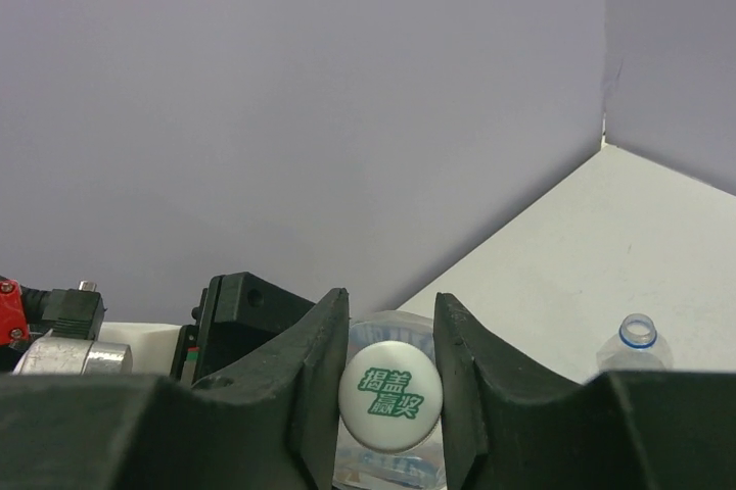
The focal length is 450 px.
If the bottle seen at (636, 351) were shoved straight away from the white cap seen at (388, 383), which way would it slide in the camera's view, right or left?
=> right
By the rule that equal-sized things look smaller with distance, which of two equal-sized objects at these positions would seem largest, the white cap seen at (388, 383) or the bottle seen at (636, 351)?
=> the white cap
Would shoving the bottle seen at (636, 351) leftward bring it closer to the middle of the picture?
=> yes
